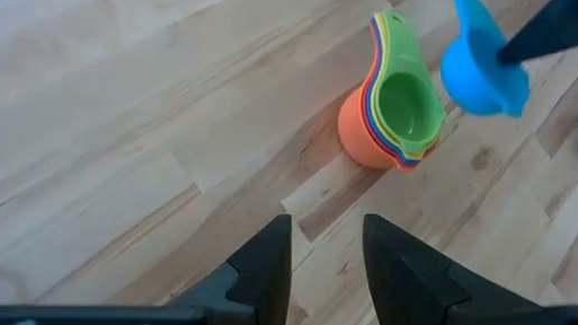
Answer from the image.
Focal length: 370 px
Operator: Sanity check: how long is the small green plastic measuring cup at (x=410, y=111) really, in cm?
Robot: 10.1
